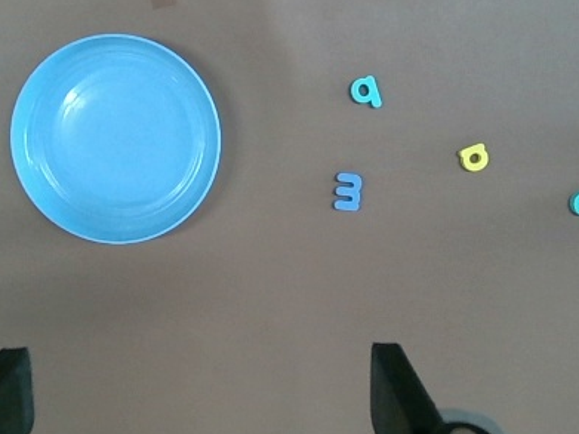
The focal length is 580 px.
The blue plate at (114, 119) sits 22 inches from the camera.
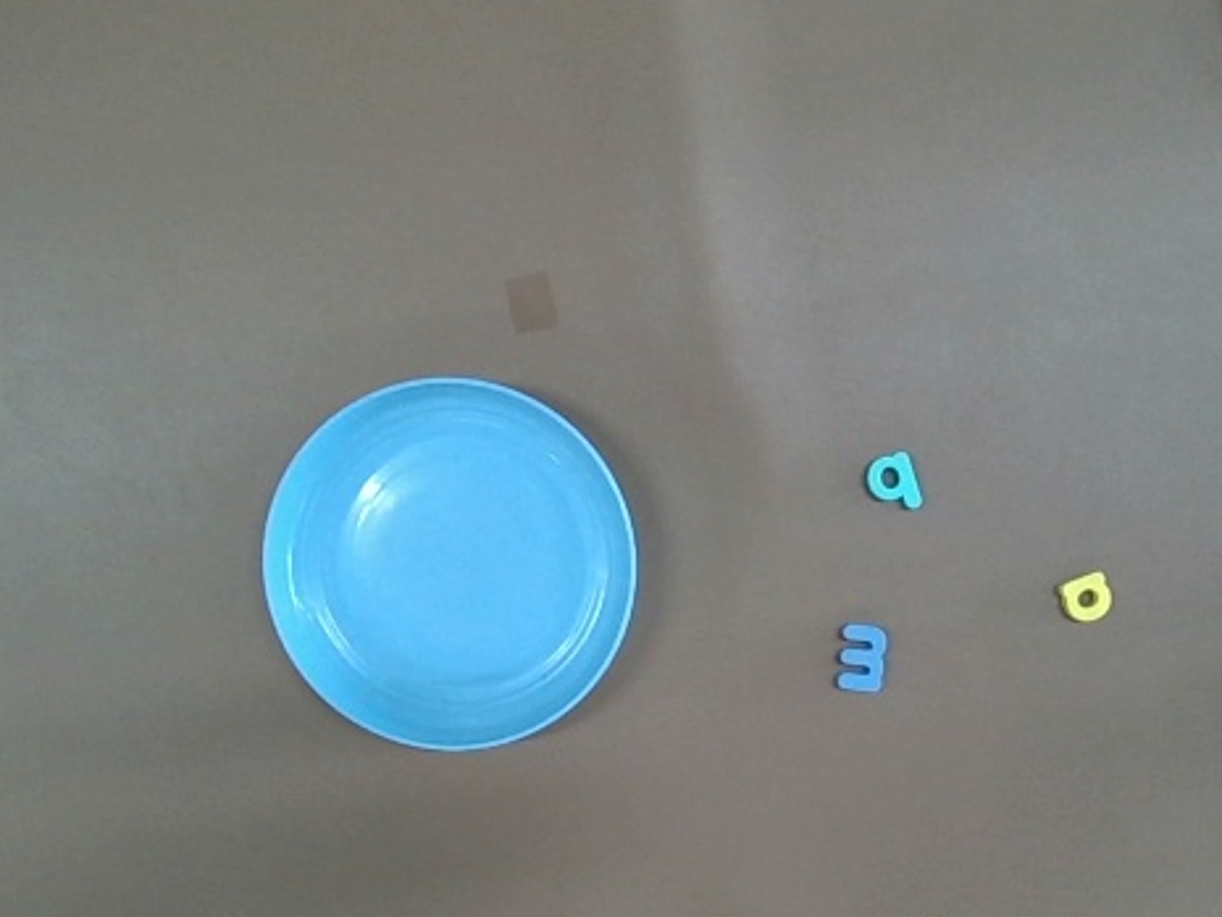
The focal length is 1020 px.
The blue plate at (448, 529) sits 22 inches from the camera.
